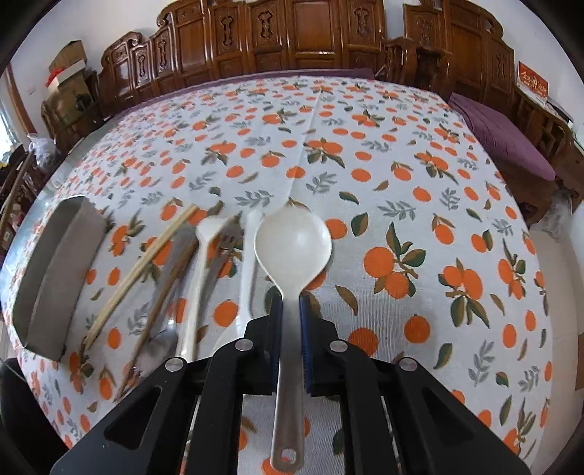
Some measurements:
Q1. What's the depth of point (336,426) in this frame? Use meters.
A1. About 0.104 m.

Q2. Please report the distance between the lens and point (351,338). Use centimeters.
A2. About 13.6 cm.

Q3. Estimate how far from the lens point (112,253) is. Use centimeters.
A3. About 19.9 cm.

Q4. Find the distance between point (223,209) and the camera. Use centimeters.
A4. About 21.0 cm.

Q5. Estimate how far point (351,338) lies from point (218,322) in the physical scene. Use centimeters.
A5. About 9.3 cm.

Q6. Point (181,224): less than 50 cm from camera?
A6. Yep.

